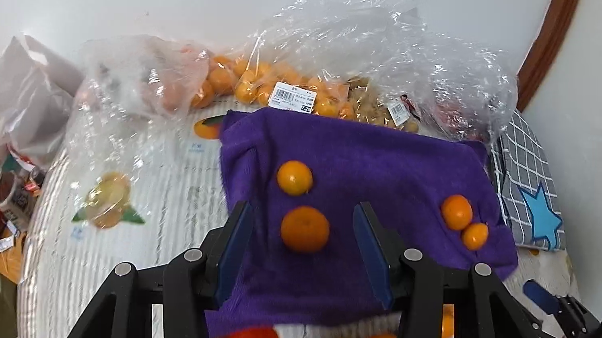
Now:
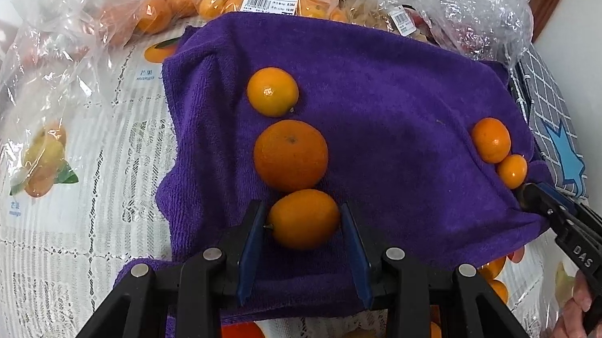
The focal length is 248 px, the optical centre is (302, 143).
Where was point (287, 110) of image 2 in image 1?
[304, 192]
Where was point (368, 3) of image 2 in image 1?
[371, 97]
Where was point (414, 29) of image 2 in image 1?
[407, 117]
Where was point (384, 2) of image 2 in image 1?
[383, 98]
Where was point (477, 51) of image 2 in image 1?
[462, 131]
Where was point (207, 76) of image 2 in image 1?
[252, 166]
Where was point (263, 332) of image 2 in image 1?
[279, 335]
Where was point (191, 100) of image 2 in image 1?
[238, 181]
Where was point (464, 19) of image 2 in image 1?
[452, 104]
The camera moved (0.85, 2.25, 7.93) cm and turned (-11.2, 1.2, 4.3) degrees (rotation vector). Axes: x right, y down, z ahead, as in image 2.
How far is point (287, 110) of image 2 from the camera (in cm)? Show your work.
Same point in image 1: (304, 192)
Lens distortion: small
With the camera's turn undone = (304, 192) rotated by (11.2, -1.2, -4.3) degrees = (301, 143)
Shift in y = 143 - 110 = 33 px
Pixels from centre = 143 - 143 = 0 px
Depth = (focal length × move down - pixels from centre × move ahead) / shift = (248 × 2.25 - 0 × 7.93) / 33 = (558 - 0) / 33 = 558 / 33 = 16.9 cm
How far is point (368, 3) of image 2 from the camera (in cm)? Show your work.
Same point in image 1: (371, 97)
Lens distortion: too large to triangulate
Estimated depth ≈ 24.7 cm
